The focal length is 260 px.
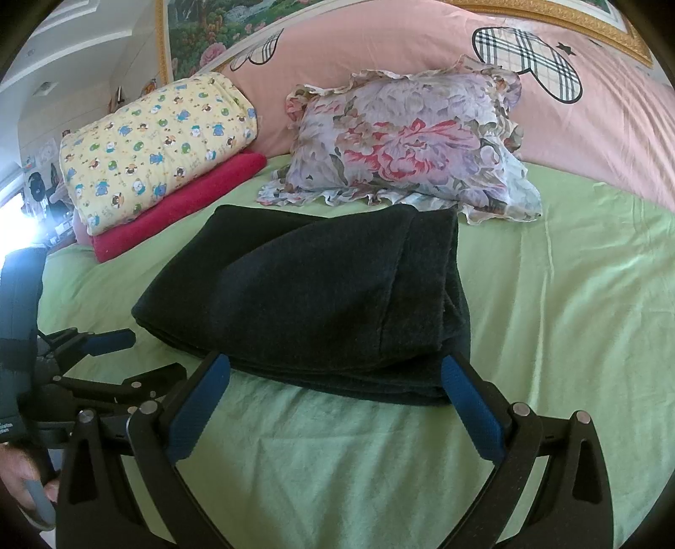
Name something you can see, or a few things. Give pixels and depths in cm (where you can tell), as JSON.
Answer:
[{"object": "pants", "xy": [321, 296], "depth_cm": 15.0}, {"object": "pink duvet", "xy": [401, 51]}, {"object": "yellow printed quilt", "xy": [156, 148], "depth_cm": 42.0}, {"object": "floral pillow", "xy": [409, 144], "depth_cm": 31.1}, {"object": "folded red blanket", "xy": [190, 203], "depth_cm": 47.4}]

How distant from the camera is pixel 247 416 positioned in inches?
5.75

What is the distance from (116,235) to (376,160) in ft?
1.695

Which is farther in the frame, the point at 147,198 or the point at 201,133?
the point at 201,133

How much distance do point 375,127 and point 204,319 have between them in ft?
1.118

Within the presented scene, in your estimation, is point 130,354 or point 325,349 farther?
point 130,354

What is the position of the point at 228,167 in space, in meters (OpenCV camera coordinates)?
(-0.253, -0.262, 0.542)

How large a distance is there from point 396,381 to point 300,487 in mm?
82

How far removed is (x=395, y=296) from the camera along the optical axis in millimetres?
142

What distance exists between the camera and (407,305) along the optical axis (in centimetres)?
13.6

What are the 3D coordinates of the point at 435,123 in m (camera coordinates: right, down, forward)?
(0.139, -0.213, 0.295)

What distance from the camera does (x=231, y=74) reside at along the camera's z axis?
501 millimetres

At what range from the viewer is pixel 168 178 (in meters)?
0.448

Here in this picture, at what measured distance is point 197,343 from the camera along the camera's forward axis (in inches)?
5.99

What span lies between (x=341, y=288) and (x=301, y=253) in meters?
0.039

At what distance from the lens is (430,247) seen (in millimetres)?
157

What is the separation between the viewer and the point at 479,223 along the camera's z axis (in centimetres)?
27.6

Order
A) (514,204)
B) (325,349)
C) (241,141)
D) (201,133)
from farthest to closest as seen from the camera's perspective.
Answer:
(241,141)
(201,133)
(514,204)
(325,349)
